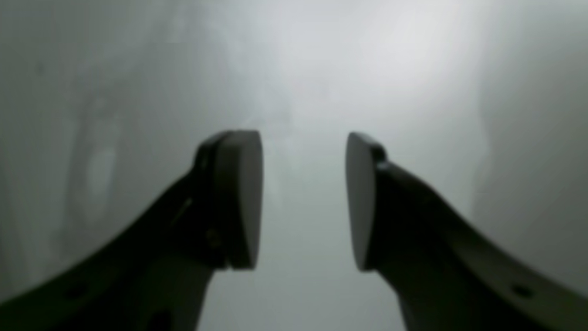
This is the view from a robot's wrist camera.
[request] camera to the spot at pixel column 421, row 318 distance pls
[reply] 7.1 cm
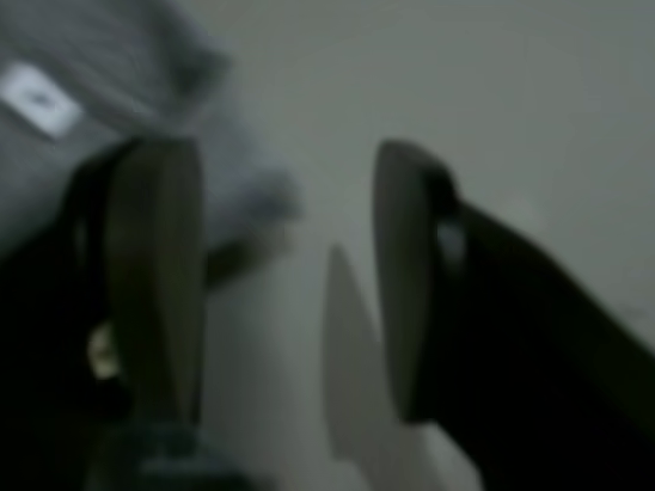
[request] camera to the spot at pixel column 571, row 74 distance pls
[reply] 13.9 cm
